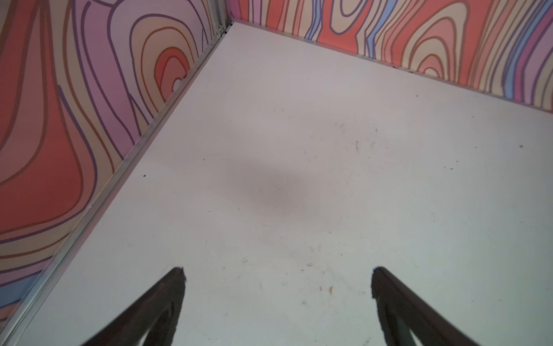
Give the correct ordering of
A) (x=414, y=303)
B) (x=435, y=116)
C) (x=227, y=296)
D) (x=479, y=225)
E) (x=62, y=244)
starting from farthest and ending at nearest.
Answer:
1. (x=435, y=116)
2. (x=479, y=225)
3. (x=62, y=244)
4. (x=227, y=296)
5. (x=414, y=303)

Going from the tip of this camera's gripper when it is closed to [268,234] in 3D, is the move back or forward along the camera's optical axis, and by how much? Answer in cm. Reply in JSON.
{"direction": "forward", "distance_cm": 15.5}

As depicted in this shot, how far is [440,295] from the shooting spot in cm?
23.4

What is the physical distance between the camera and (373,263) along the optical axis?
0.245 metres

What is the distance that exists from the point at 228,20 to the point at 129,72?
26.3 cm

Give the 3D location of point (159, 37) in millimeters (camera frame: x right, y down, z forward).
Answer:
(-197, -207, 321)

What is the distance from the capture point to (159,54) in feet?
1.085

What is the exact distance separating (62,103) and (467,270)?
53.4cm

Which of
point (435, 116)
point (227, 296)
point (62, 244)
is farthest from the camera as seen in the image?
point (435, 116)

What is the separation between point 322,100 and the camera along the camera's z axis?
0.349 meters

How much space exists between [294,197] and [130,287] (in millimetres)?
217

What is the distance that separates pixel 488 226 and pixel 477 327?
0.420ft

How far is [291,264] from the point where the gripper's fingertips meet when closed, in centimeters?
15.5

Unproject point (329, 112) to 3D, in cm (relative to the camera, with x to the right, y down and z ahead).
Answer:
(9.0, -9.4, 33.8)

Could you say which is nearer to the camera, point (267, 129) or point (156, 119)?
point (267, 129)

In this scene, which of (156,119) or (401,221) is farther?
(156,119)

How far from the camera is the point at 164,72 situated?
13.72 inches

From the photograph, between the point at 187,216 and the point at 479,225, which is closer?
the point at 187,216

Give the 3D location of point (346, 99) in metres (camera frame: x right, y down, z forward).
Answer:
(0.126, -0.122, 0.354)

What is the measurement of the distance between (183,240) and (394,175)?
31.1cm

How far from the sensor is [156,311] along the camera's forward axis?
7.5cm

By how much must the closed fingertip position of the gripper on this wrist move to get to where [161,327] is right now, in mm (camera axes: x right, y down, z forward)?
(-49, 10, -15)

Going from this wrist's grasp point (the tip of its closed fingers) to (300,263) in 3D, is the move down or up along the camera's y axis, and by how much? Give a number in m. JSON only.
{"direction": "down", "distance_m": 0.058}

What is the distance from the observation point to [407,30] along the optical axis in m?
0.374

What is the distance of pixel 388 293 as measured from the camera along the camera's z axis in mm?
81

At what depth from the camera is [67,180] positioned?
0.250m

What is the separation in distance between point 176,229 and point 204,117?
16.9cm
